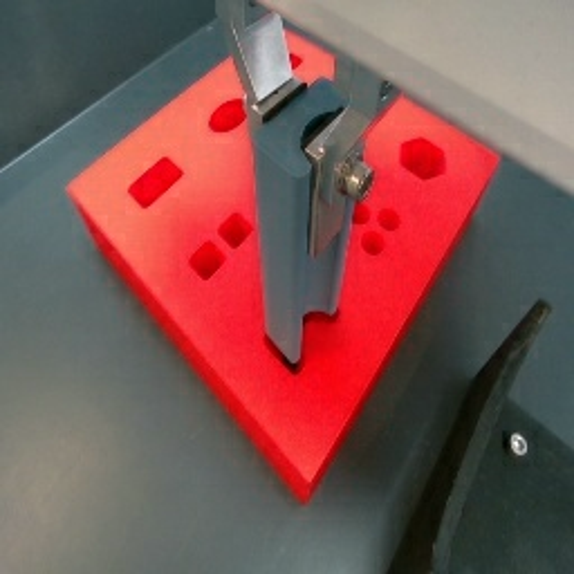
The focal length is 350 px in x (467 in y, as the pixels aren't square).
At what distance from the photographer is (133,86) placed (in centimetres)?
38.7

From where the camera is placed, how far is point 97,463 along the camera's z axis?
0.21 meters

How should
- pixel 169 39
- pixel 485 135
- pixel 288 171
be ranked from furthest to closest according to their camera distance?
pixel 169 39 → pixel 288 171 → pixel 485 135

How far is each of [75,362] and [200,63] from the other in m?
0.29

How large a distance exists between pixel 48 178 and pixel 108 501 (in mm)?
241

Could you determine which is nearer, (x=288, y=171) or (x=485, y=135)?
(x=485, y=135)

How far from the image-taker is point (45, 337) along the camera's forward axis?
25.2cm

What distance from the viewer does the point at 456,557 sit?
0.19 meters

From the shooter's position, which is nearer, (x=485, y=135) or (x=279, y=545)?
(x=485, y=135)

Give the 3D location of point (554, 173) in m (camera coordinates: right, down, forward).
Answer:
(0.047, -0.015, 0.059)

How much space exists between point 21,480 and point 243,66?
22.4 centimetres

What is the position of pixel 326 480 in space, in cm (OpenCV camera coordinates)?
(2.7, 8.7, 20.9)

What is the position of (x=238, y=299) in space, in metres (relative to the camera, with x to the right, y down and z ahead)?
(-0.025, 0.006, 0.206)

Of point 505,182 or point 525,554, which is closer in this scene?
point 525,554

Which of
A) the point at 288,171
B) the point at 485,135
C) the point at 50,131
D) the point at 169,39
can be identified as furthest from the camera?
the point at 169,39

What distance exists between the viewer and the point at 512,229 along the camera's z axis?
291 millimetres

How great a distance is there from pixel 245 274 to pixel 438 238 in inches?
4.90

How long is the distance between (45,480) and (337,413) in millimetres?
178

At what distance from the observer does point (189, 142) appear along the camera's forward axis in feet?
0.88

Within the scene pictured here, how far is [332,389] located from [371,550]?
7.4 centimetres

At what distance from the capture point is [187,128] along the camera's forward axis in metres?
0.27

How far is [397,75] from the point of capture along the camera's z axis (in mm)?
70

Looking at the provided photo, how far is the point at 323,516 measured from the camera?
20.0cm
